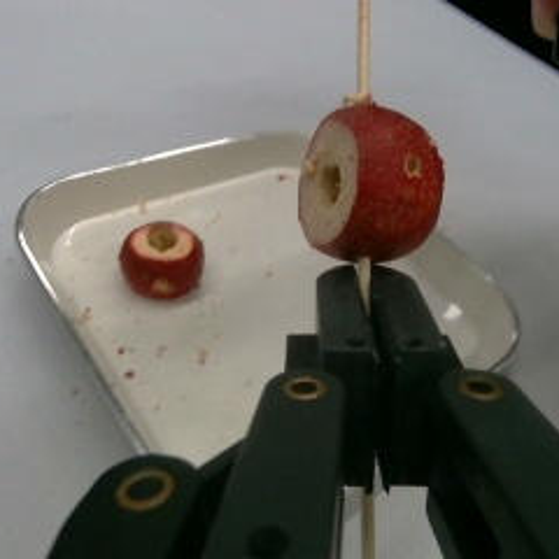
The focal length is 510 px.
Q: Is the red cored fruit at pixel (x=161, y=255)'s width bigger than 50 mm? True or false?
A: False.
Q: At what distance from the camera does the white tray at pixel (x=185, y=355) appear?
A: I'd estimate 16.9 cm.
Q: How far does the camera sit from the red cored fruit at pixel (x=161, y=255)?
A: I'd estimate 17.4 cm.
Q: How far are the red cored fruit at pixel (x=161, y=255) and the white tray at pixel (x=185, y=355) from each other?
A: Roughly 3.5 cm in a straight line.
